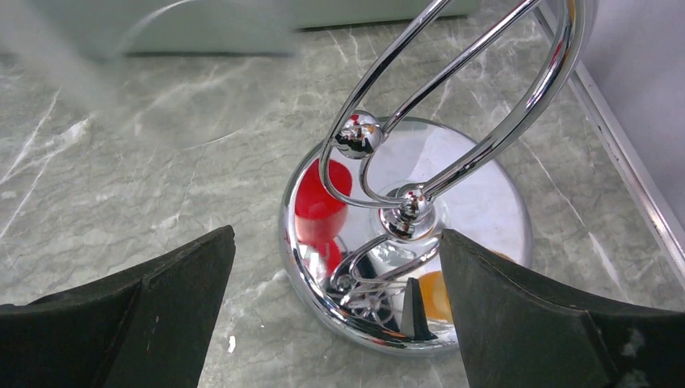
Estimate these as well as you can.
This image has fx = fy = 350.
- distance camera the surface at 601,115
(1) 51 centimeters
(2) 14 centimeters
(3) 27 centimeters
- (3) 27 centimeters
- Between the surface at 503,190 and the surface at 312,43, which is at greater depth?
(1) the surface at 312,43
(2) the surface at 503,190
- (1) the surface at 312,43
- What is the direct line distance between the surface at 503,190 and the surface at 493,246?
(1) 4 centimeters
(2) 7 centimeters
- (1) 4 centimeters
